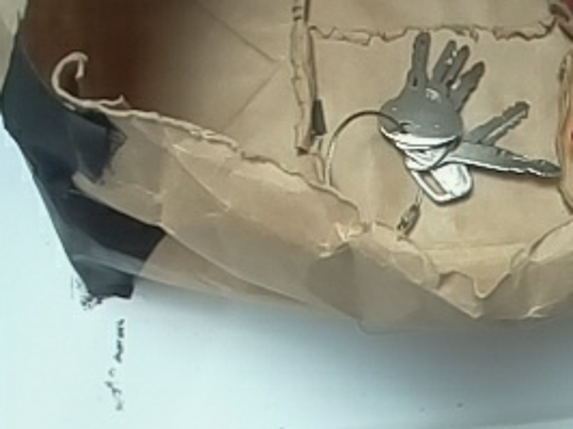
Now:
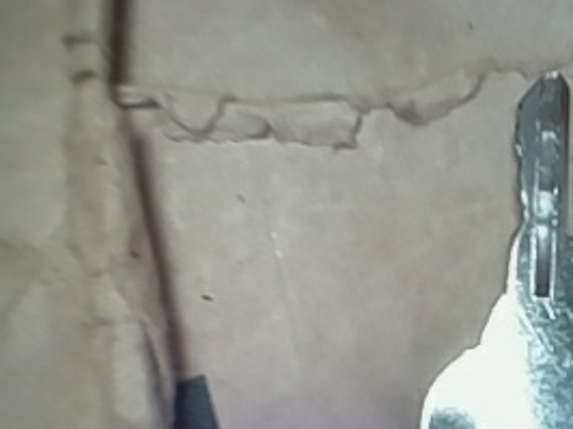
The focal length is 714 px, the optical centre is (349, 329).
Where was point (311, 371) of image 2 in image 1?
[350, 102]
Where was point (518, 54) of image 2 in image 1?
[418, 24]
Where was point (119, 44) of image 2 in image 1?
[307, 10]
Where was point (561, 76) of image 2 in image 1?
[428, 32]
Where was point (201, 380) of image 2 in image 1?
[320, 101]
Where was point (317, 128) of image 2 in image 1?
[358, 39]
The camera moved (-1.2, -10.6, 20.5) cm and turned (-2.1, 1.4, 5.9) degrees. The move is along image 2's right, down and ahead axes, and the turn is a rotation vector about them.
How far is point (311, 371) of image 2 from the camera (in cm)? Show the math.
Match in image 1: (350, 102)
Lens distortion: small
With the camera's turn undone = (350, 102) rotated by (2.1, -1.4, -5.9) degrees = (307, 75)
Disparity in y = 75 - 371 = -296 px
Pixels from centre = 75 - 329 = -254 px
Depth = (focal length × move down - pixels from centre × move ahead) / disparity = (714 × (-10.6) - (-254) × 20.5) / (-296) = (-7568.4 - (-5207)) / (-296) = -2361.4 / (-296) = 8.0 cm
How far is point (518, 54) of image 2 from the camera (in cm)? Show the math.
Match in image 1: (418, 24)
Lens distortion: small
With the camera's turn undone = (418, 24) rotated by (2.1, -1.4, -5.9) degrees = (368, -12)
Disparity in x = 368 - 518 = -150 px
Pixels from centre = 368 - 349 = 19 px
Depth = (focal length × move right - pixels from centre × move ahead) / disparity = (714 × (-1.2) - 19 × 20.5) / (-150) = (-856.8 - 389.5) / (-150) = -1246.3 / (-150) = 8.3 cm
